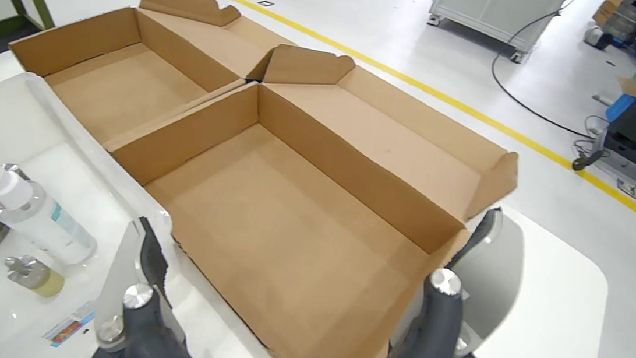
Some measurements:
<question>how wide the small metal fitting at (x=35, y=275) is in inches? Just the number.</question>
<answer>1.0</answer>
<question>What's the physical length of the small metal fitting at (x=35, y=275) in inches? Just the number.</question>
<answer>2.2</answer>
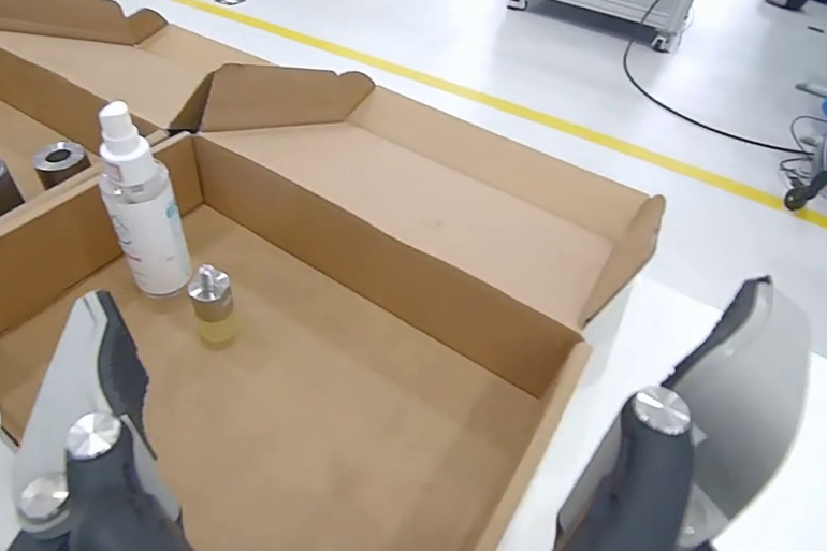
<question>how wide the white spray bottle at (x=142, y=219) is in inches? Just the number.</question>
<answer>1.6</answer>
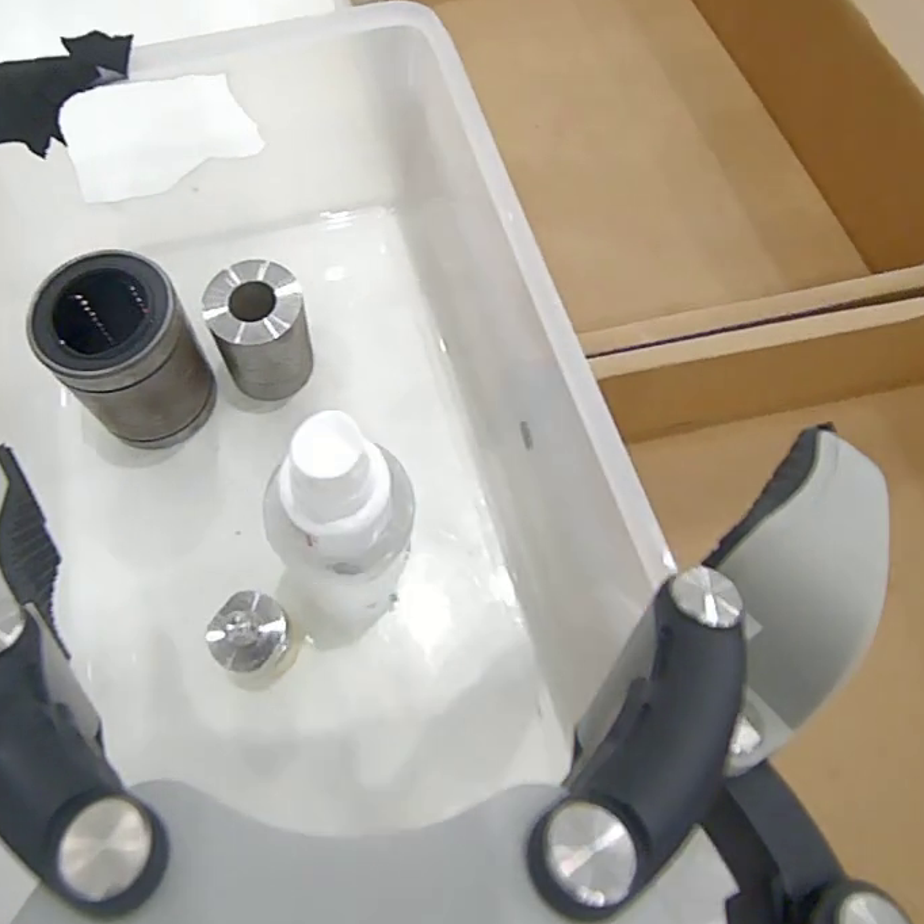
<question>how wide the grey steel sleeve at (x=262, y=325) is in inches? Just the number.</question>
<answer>1.4</answer>
